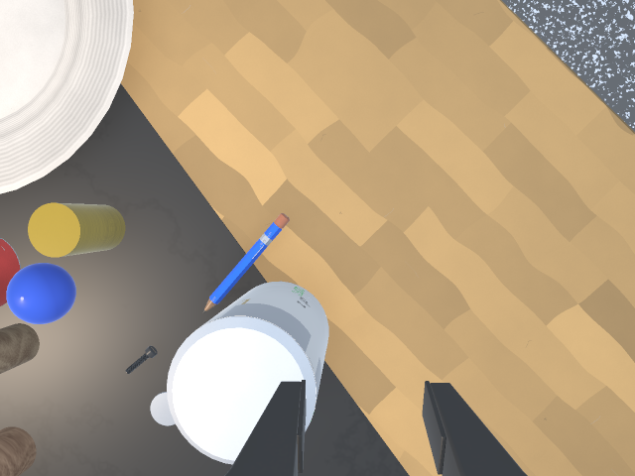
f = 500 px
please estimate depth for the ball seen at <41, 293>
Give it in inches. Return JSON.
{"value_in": 12.1}
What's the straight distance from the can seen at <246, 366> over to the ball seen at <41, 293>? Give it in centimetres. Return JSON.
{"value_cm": 17.0}
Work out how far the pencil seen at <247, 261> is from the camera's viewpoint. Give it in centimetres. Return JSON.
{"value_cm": 32.7}
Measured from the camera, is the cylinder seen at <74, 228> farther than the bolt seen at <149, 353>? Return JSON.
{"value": false}
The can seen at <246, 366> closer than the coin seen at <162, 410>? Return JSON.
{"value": true}
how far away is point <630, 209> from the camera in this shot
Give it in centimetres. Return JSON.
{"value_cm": 31.7}
